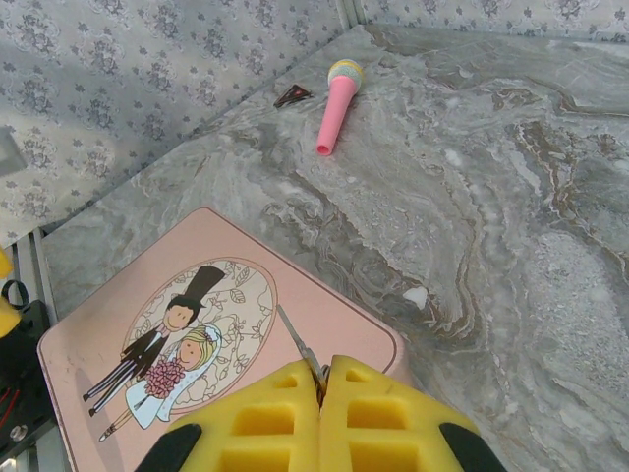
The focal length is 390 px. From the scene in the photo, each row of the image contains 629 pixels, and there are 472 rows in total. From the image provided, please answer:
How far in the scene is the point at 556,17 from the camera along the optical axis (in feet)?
1.705

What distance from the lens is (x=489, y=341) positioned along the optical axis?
275 mm

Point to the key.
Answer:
(311,358)

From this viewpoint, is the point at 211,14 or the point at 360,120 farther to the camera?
the point at 211,14

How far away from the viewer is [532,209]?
33.7cm

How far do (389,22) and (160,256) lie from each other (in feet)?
2.211

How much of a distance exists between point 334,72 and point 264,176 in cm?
18.8

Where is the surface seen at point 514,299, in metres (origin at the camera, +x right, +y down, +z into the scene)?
(0.151, 0.048, 0.289)

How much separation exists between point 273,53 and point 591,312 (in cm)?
70.2

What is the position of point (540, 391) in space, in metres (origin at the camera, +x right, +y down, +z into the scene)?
(0.144, 0.099, 0.243)

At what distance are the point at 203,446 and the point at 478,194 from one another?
365 millimetres

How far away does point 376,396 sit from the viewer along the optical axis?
0.072 meters

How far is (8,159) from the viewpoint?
0.242 metres

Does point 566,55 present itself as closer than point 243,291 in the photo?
No

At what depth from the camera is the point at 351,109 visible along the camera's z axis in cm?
55.6

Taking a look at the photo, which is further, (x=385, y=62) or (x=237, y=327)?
(x=385, y=62)

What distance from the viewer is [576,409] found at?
0.756 feet

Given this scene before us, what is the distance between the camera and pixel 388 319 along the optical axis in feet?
1.029
